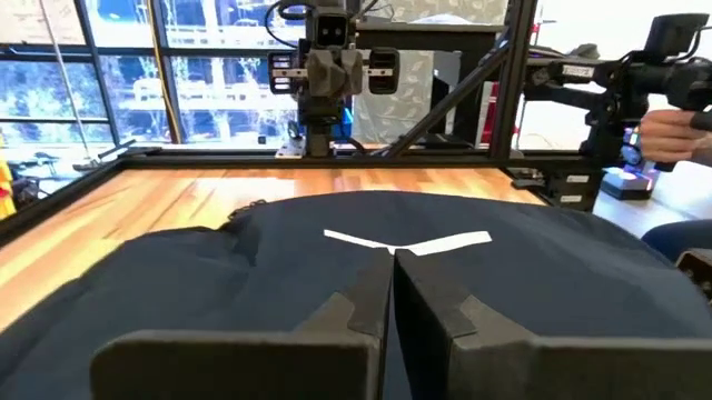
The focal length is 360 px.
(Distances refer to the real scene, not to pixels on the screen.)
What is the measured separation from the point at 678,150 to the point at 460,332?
630mm

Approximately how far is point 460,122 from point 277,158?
61.3cm

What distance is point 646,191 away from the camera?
7.813 feet

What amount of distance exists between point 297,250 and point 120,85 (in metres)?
3.556

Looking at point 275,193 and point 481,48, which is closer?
point 275,193

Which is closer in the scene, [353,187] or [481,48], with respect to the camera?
[353,187]

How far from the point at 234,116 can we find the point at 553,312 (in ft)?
10.550

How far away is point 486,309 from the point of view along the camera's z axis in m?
0.067

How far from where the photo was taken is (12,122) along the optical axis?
117.39 inches

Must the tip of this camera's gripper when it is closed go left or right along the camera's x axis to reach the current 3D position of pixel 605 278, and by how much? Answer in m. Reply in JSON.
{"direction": "right", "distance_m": 0.139}

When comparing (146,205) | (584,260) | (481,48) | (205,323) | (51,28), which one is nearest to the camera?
(205,323)

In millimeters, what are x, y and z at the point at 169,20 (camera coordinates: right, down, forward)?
(-1517, -1458, 2855)

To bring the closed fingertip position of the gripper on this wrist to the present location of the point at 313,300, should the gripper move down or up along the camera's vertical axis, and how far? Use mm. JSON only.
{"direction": "down", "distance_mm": 33}

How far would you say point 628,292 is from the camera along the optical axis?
0.671 feet

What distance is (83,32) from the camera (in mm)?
2854

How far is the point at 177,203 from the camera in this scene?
21.12 inches

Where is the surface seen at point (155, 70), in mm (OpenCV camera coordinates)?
(-1710, -1107, 2993)

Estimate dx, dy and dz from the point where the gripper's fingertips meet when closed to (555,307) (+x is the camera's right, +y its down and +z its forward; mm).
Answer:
(96, 38, 84)

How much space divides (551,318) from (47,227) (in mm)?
580

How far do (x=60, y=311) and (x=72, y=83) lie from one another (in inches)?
145.85

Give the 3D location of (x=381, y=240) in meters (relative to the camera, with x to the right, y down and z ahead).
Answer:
(0.016, 0.027, 0.258)

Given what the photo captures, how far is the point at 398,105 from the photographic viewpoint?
213.4 centimetres

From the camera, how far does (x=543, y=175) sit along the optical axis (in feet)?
2.358

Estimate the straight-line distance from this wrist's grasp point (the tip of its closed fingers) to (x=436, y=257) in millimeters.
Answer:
139

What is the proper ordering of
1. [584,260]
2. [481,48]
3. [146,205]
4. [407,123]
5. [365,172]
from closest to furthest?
[584,260] < [146,205] < [365,172] < [481,48] < [407,123]

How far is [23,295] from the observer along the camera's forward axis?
345 mm
